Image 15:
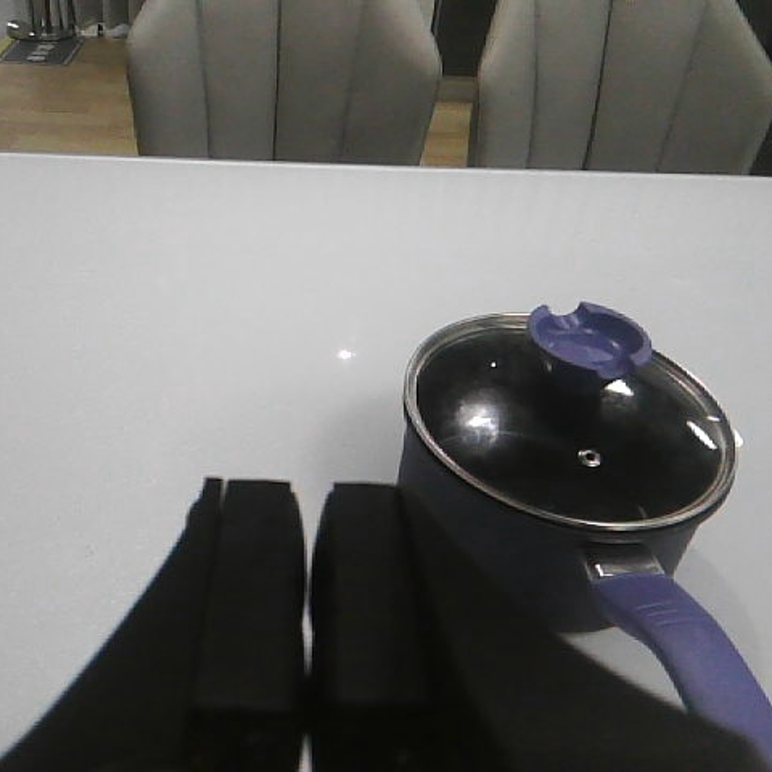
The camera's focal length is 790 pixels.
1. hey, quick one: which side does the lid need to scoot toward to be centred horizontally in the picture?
left
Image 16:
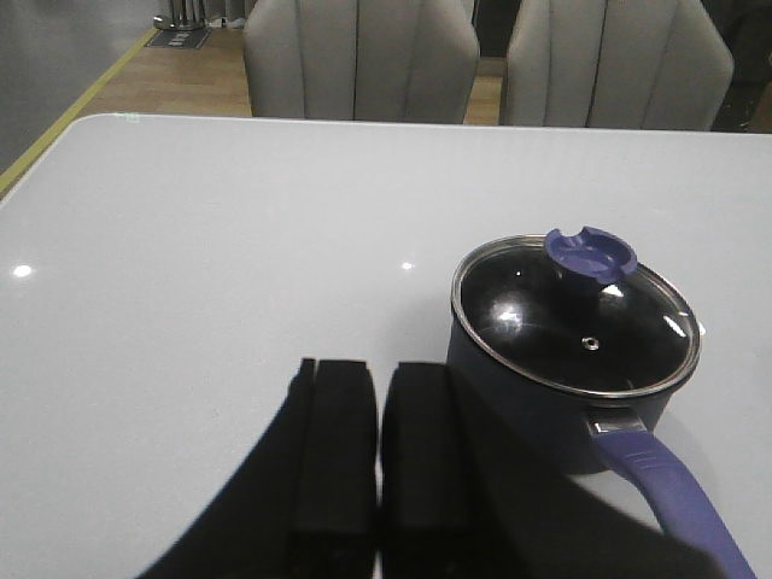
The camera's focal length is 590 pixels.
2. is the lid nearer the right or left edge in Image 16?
right
